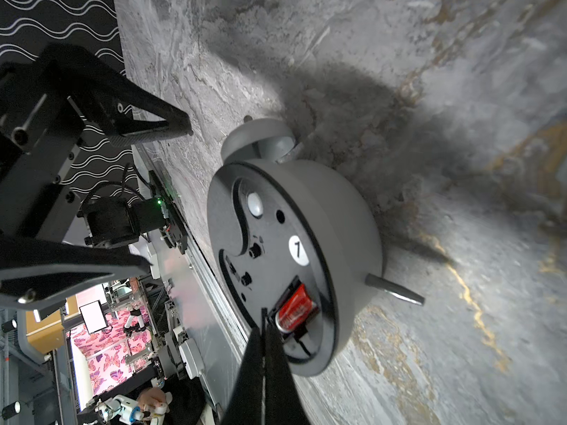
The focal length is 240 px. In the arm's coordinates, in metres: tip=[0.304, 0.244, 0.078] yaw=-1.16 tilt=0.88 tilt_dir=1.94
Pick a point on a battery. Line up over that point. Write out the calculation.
Battery: at (295, 307)
Spot straight below the gripper: (311, 308)
Gap right in the image ~ -0.009 m
Gap up in the image ~ -0.006 m
Image right, in the arm's axes = (cos(yaw), sin(yaw)) = (cos(-1.16), sin(-1.16)) = (0.399, -0.917)
Image up, in the arm's axes = (-sin(yaw), cos(yaw)) = (0.917, 0.399)
Move = gap right * image right + gap up * image up = -0.009 * (0.399, -0.917) + (-0.006) * (0.917, 0.399) = (-0.009, 0.006) m
New position = tip + move = (0.304, 0.244) + (-0.009, 0.006) = (0.295, 0.250) m
Distance to move = sqrt((-0.009)**2 + 0.006**2) = 0.011 m
Lined up before moving (within 0.02 m)? 0.011 < 0.02, so yes
